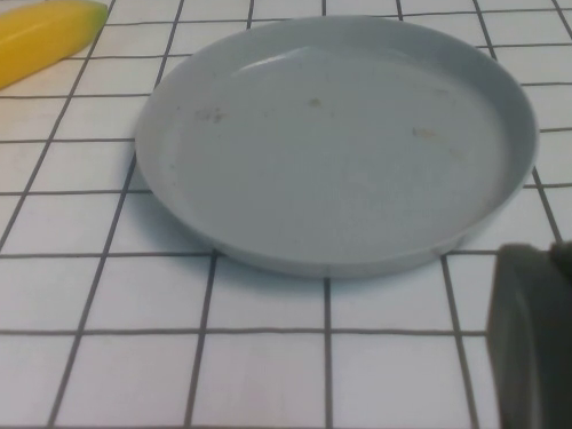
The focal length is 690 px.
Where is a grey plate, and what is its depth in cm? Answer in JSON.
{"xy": [322, 145], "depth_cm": 34.4}
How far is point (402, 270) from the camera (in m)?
0.276
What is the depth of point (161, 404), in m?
0.247
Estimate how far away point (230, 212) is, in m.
0.312
